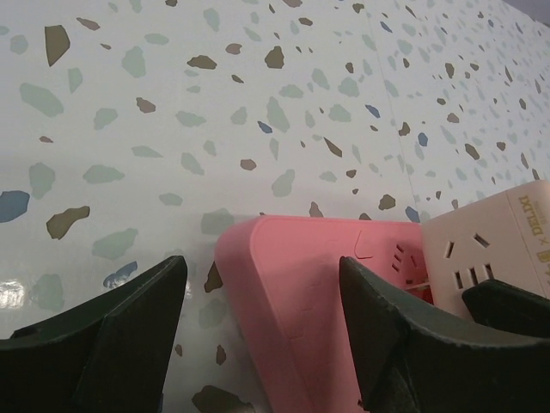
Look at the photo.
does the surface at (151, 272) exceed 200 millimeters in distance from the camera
No.
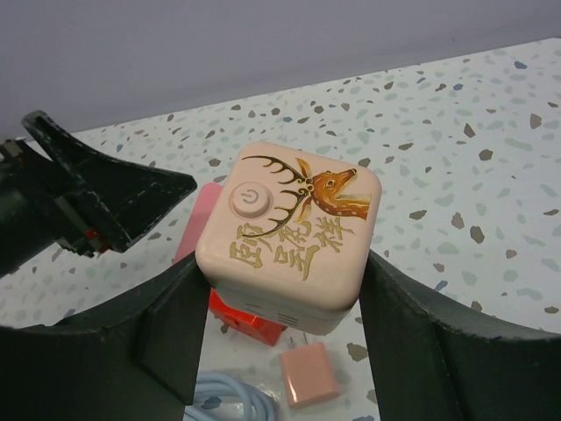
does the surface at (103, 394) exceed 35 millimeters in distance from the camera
Yes.
